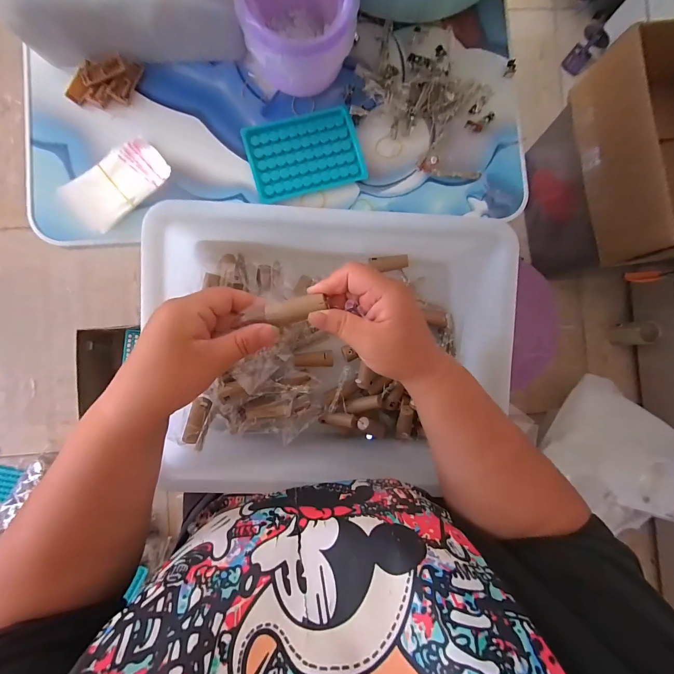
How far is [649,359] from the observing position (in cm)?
90.8

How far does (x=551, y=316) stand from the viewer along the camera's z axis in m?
0.66

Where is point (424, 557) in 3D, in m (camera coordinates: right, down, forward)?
(0.059, 0.148, 0.220)

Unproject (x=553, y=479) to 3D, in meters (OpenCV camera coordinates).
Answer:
(0.190, 0.124, 0.286)

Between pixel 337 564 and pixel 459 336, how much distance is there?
29.0cm

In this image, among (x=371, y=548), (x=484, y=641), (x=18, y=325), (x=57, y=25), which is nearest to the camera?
(x=484, y=641)

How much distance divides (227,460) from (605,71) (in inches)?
37.08

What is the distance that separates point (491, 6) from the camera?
1.336 ft

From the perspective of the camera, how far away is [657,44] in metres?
0.72

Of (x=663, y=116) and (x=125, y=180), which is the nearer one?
(x=125, y=180)

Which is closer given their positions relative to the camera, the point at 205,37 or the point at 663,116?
the point at 205,37

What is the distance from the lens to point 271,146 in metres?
0.39

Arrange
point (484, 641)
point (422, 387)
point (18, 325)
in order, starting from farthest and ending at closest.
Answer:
point (18, 325)
point (422, 387)
point (484, 641)

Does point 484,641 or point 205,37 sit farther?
point 205,37

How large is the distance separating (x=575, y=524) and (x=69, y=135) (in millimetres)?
655

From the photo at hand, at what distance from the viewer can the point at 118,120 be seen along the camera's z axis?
387 millimetres

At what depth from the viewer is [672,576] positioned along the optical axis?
865 mm

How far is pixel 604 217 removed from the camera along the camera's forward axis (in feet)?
2.13

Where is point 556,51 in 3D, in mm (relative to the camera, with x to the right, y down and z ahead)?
(652, -848, 971)

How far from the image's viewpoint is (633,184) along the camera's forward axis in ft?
1.92

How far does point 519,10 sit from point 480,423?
4.601 ft

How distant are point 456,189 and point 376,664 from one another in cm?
44.5

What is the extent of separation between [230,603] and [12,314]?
1062 mm
